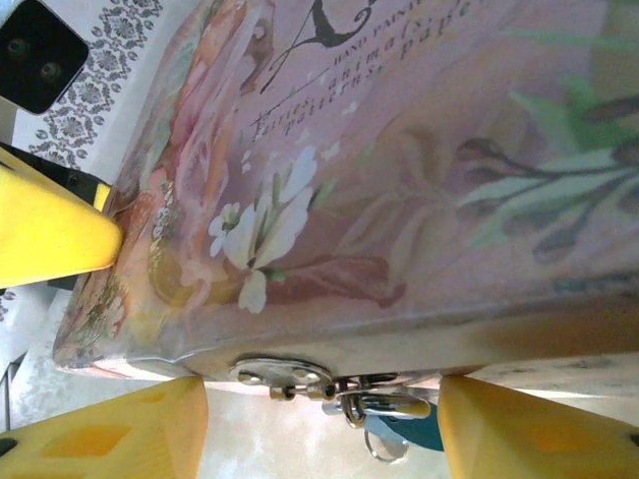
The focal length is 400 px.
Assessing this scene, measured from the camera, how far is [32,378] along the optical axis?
484mm

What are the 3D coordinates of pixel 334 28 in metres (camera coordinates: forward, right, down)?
(0.087, 0.003, -0.046)

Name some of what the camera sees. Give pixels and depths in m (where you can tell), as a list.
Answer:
- metal hasp [276, 373]
- thin wire ring [381, 446]
- padlock [396, 406]: 0.083 m

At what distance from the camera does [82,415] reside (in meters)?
0.072

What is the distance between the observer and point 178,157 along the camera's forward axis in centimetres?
12.6

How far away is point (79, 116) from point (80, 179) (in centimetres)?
50.4

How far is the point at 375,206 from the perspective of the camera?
5.6 centimetres

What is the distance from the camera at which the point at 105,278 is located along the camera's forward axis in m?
0.132

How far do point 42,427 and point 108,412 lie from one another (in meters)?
0.010

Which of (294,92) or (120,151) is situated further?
(120,151)

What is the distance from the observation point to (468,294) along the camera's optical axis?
0.138 feet

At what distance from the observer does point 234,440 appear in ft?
0.612

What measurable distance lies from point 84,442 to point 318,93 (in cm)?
7.8

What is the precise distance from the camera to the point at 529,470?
5.7cm

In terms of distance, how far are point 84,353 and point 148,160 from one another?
71 millimetres

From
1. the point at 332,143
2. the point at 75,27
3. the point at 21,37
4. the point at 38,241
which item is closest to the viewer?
the point at 332,143

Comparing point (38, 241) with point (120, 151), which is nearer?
point (38, 241)

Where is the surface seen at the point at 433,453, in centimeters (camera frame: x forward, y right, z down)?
(12.1, 3.5, 6.6)
